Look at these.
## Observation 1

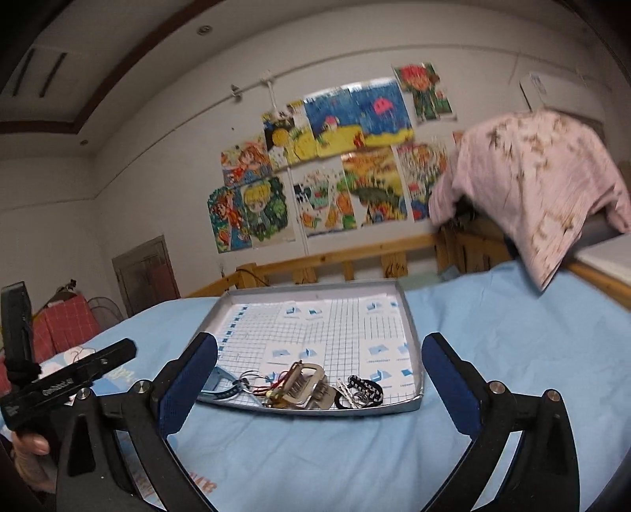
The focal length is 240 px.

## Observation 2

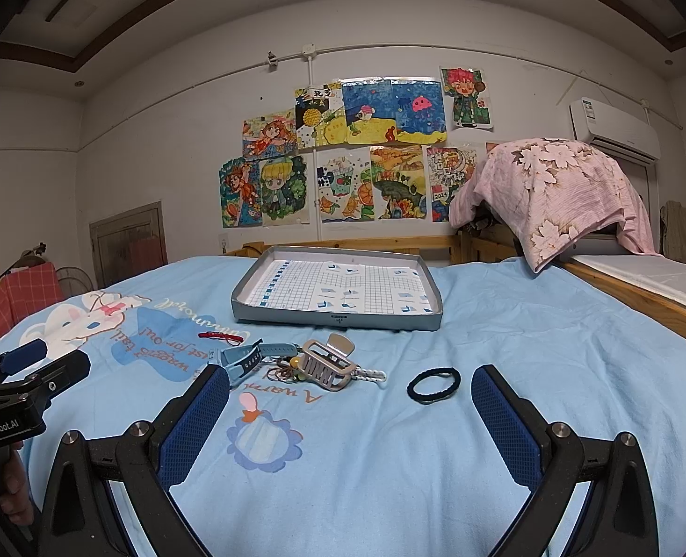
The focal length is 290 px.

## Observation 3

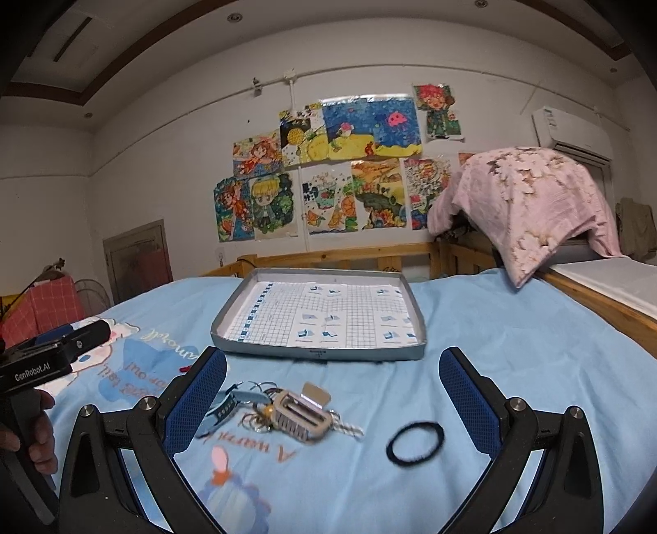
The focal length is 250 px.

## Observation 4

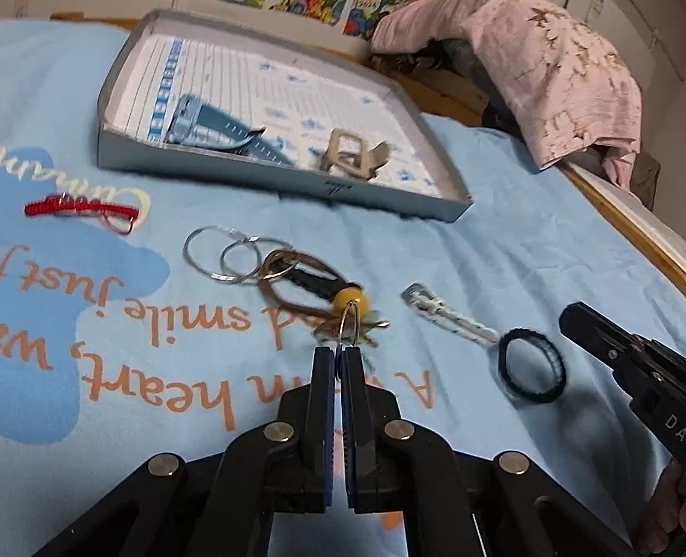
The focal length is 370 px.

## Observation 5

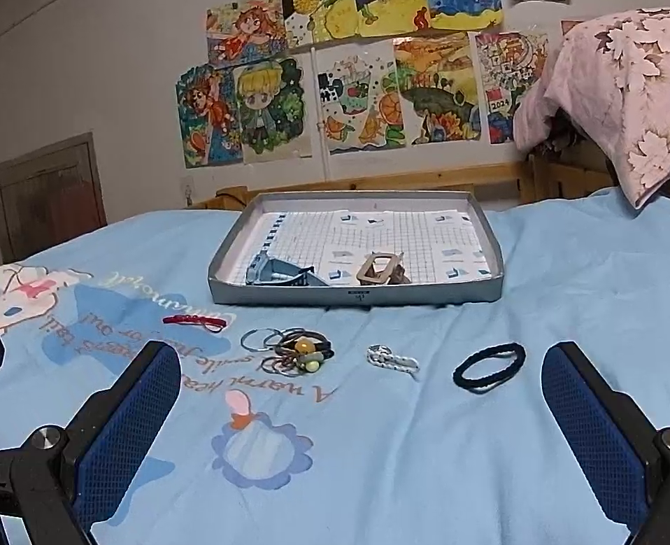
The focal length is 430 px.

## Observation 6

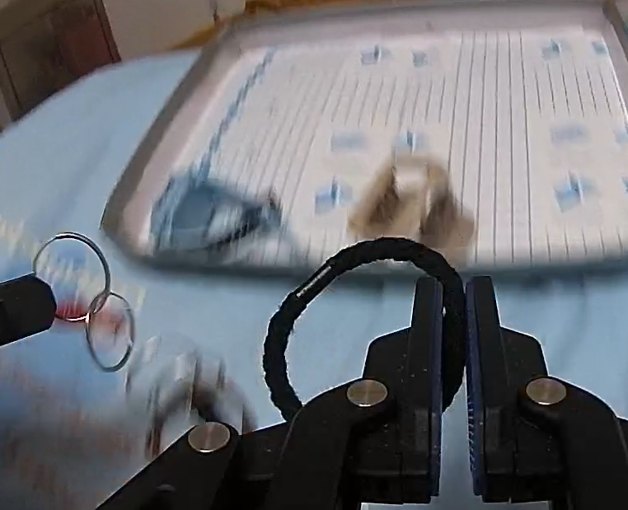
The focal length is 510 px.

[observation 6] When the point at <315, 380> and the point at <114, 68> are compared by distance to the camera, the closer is the point at <315, 380>.
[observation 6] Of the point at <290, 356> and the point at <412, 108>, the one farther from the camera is the point at <412, 108>.
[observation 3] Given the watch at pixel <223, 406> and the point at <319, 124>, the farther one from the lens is the point at <319, 124>.
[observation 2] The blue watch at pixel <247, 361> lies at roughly 32.3 cm from the camera.
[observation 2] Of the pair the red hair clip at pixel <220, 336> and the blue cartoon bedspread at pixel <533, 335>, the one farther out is the red hair clip.
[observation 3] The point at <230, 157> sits 129.9 cm from the camera.
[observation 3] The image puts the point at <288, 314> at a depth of 47.6 cm.
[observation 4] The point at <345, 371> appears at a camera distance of 10.9 cm.
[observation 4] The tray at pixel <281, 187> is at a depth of 26.9 cm.
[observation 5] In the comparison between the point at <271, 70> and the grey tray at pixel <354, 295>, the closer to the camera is the grey tray at pixel <354, 295>.
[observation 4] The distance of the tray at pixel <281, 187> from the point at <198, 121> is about 8.2 cm.
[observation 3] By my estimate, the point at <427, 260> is 125.1 cm from the camera.
